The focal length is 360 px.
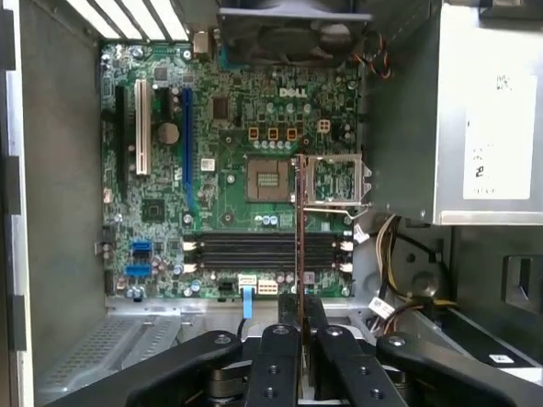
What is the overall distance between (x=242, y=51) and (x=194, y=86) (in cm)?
9.2

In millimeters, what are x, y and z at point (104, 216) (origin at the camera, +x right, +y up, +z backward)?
(-161, -12, -349)

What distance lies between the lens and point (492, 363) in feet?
0.762

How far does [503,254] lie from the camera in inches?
11.31

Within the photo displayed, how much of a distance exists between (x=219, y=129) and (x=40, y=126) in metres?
0.147

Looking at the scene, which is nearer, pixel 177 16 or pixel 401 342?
pixel 401 342

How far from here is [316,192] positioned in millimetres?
356

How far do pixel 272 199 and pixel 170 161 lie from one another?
10.5cm

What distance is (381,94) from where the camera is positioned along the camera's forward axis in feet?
1.023

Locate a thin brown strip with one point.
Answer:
[300, 224]

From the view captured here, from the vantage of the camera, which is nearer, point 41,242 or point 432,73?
point 432,73

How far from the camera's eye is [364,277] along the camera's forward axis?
0.375m

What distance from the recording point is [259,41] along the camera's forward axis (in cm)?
25.3

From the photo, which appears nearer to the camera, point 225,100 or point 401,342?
point 401,342

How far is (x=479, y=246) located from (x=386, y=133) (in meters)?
0.137

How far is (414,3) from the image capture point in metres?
0.233

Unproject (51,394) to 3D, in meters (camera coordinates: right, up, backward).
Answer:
(-0.140, -0.122, -0.228)

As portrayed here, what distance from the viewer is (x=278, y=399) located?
0.247 ft
